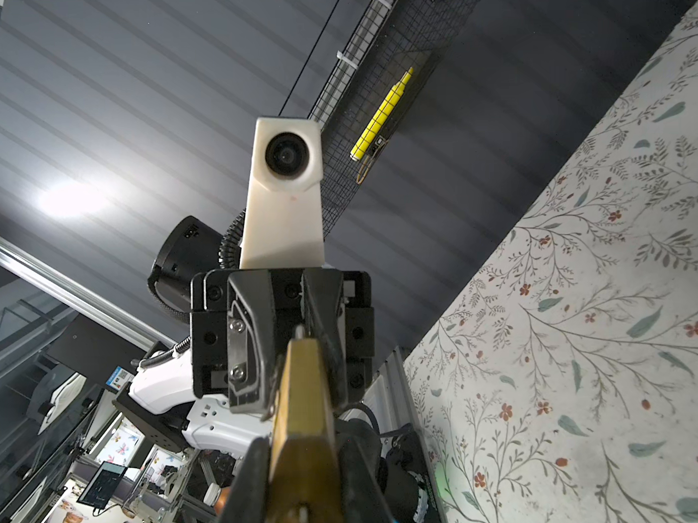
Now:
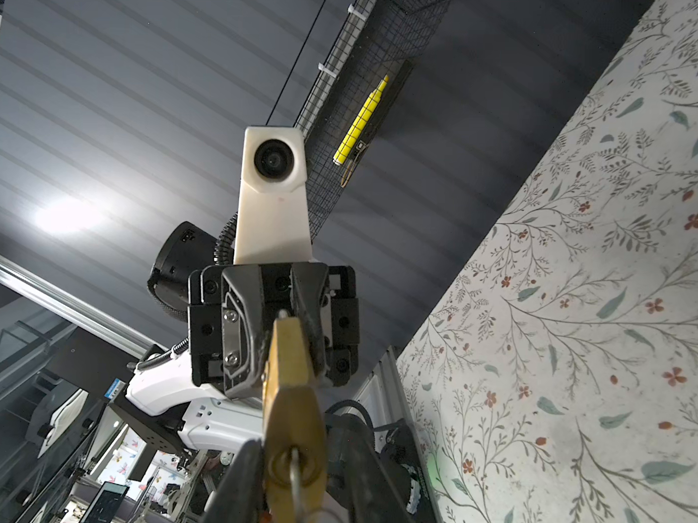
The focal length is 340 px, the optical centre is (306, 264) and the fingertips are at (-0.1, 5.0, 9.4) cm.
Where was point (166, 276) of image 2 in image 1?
[168, 274]
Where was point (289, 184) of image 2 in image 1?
[303, 183]
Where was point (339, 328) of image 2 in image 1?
[353, 340]
